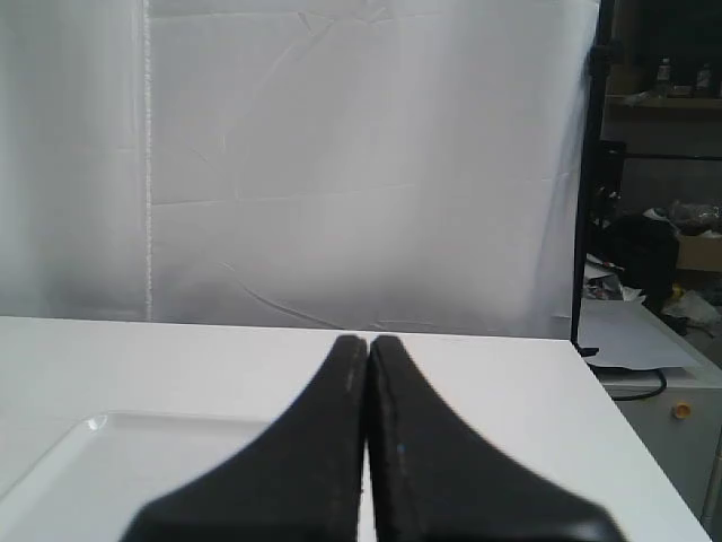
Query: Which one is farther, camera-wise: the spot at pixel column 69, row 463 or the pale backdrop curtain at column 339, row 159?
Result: the pale backdrop curtain at column 339, row 159
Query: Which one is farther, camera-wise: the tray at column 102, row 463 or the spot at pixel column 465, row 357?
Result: the spot at pixel column 465, row 357
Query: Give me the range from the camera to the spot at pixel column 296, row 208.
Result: 78.8 centimeters
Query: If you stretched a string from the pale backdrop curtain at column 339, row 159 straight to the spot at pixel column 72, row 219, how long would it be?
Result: 39.2 centimeters
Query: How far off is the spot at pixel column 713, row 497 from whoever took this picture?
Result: 98.4 centimeters
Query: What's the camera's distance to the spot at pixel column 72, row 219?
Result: 80.2 centimeters
